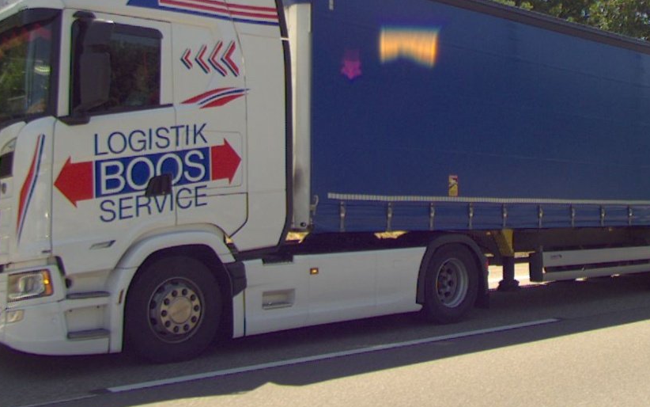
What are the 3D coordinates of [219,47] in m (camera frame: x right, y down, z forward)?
(-1.02, -1.44, 7.59)

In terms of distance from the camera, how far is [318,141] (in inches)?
324

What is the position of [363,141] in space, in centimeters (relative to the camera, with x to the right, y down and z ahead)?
(42, -66, 863)

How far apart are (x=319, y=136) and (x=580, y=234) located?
5.88m

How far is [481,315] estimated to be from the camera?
393 inches

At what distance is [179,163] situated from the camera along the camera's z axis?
7.28m

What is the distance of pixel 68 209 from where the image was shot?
709 cm

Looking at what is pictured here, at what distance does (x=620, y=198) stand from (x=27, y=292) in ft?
28.0

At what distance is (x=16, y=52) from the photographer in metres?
8.09

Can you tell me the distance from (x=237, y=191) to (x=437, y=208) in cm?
279

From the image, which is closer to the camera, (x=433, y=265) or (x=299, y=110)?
(x=299, y=110)

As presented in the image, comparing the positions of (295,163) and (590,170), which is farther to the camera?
(590,170)

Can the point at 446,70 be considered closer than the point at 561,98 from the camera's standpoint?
Yes

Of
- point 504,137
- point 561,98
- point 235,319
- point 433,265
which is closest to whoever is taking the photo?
point 235,319

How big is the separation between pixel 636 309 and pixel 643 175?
2.72 meters

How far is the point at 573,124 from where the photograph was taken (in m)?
11.2

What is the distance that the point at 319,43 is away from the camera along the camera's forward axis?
8555 mm

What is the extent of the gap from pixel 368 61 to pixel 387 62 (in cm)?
29

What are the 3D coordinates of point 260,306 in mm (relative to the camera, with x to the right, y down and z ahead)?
(-637, 978, 7811)

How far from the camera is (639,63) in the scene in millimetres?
12269

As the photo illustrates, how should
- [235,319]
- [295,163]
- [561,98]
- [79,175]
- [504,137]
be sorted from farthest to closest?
[561,98] > [504,137] > [295,163] > [235,319] > [79,175]

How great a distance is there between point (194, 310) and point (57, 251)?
1.34 m

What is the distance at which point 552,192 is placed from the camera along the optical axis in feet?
35.4
